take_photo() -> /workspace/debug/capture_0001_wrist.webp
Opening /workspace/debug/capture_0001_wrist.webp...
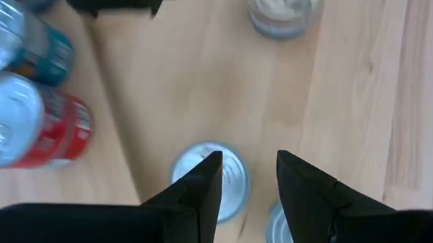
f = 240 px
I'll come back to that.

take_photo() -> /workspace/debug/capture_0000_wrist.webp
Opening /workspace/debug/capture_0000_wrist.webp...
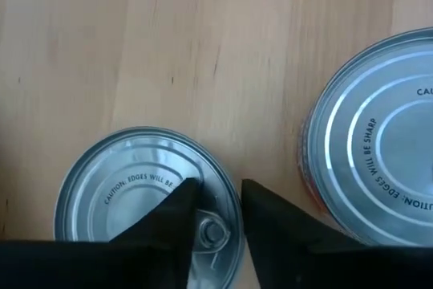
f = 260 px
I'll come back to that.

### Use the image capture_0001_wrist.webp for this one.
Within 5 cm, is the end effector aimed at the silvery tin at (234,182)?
no

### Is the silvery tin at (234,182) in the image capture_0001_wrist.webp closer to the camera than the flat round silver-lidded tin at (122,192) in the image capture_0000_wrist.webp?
no

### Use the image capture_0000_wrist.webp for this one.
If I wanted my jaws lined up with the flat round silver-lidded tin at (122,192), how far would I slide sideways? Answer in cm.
left: 3.8 cm

